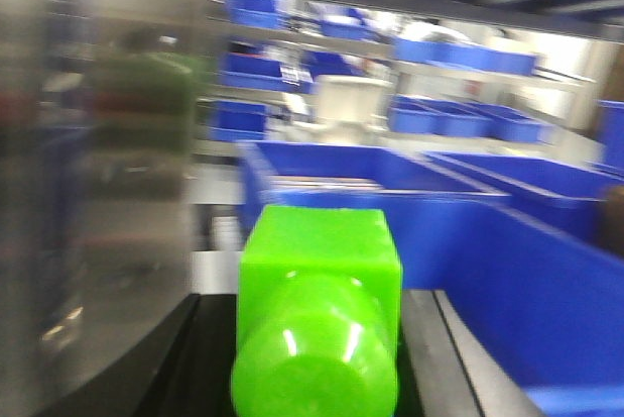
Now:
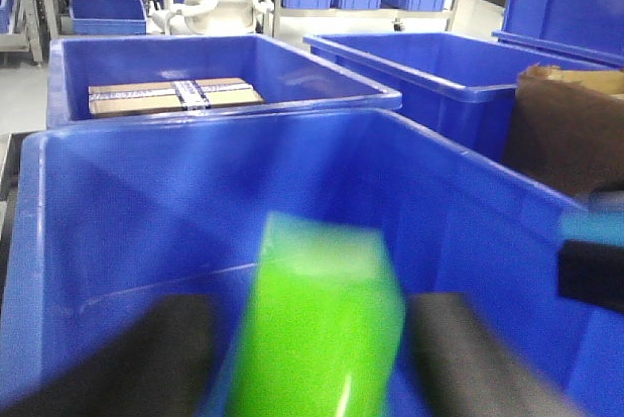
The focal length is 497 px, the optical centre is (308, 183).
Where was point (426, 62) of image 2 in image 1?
[524, 177]
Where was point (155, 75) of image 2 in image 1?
[301, 170]
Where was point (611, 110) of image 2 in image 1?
out of view
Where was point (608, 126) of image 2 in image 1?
out of view
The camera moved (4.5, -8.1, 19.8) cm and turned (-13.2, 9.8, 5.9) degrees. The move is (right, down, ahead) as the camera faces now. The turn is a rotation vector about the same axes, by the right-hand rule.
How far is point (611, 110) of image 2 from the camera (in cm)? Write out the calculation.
In image 1: out of view, so can't triangulate
Depth ≈ 51.3 cm
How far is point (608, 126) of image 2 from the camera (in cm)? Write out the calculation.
In image 1: out of view, so can't triangulate
Depth ≈ 51.7 cm
